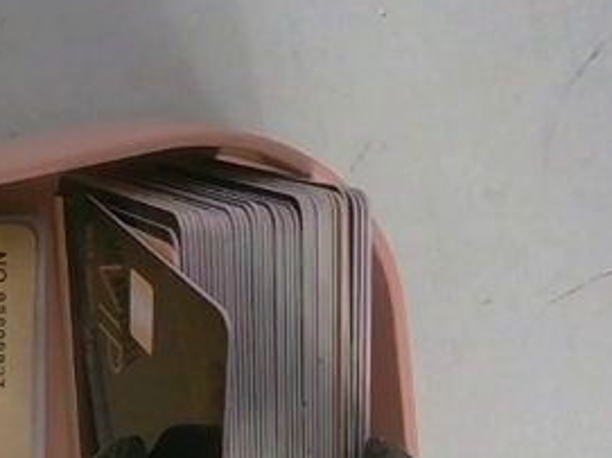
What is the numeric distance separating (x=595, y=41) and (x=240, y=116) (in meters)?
0.086

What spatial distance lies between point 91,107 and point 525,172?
0.325ft

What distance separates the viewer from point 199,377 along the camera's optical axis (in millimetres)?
135

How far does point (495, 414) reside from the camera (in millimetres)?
232

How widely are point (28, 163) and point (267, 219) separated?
2.06 inches

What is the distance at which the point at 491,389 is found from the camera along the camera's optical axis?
0.230 metres

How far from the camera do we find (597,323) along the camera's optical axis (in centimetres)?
24.0

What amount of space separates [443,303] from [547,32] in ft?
0.207

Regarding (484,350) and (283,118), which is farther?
(484,350)

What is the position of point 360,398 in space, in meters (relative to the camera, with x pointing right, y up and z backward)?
(0.008, -0.025, -0.141)

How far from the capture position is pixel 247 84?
19.3cm

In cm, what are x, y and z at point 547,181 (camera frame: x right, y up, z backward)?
(5.5, 1.0, -22.6)

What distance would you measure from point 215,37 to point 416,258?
6.5cm

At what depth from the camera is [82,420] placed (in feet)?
0.560

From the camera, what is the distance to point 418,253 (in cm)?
21.5

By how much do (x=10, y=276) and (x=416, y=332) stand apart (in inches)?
3.76

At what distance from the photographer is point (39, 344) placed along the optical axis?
0.545 feet

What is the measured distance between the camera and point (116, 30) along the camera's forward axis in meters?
0.180

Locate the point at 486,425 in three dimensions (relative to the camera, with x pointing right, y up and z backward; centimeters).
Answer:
(4.3, -4.8, -23.2)
